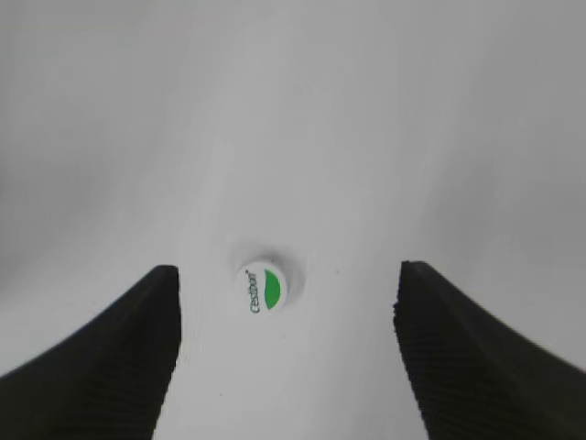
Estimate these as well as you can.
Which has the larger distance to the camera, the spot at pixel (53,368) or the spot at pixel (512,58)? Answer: The spot at pixel (512,58)
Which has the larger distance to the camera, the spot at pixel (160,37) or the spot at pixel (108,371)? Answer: The spot at pixel (160,37)
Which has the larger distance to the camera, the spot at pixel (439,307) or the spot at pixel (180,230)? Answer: The spot at pixel (180,230)
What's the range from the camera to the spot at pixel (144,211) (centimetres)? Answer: 25.0 centimeters
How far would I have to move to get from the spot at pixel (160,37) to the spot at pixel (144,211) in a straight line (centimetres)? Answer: 9.5 centimeters
